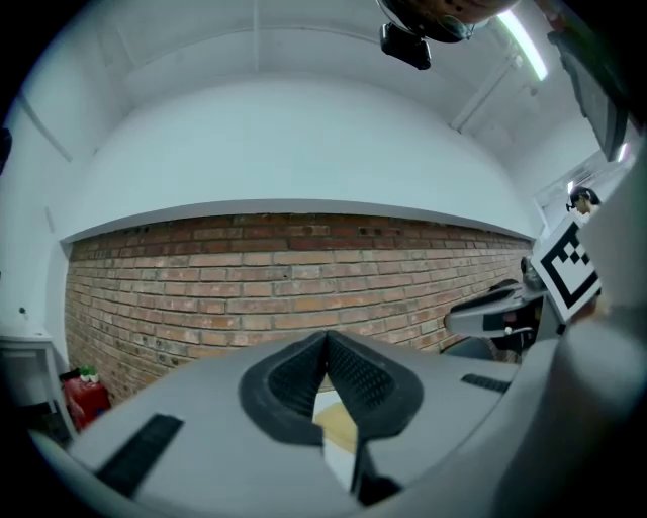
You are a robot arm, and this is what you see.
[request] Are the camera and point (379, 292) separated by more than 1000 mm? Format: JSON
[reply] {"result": false}
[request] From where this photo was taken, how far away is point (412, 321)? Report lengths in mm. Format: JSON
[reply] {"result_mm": 581}
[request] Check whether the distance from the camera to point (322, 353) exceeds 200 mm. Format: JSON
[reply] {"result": false}
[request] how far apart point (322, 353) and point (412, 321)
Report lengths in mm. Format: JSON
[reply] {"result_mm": 647}
